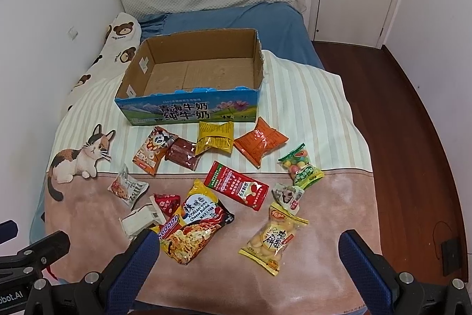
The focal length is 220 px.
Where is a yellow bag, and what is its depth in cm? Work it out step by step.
Pixel: (212, 135)
Edges: (197, 138), (233, 138)
Size in pixels = 233 − 197 = 36 px
Real size ≈ 8.4 cm
Distance from the camera = focal length × real size / size in pixels = 220 × 8.4 / 36 = 51.3 cm
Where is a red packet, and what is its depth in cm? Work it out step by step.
Pixel: (251, 192)
Edges: (209, 171), (264, 199)
Size in pixels = √((264 − 209)² + (199 − 171)²) = 62 px
Real size ≈ 13.8 cm
Distance from the camera = focal length × real size / size in pixels = 220 × 13.8 / 62 = 49.0 cm
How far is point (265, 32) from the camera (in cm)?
123.8
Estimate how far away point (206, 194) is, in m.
0.475
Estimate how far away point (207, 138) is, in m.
0.480
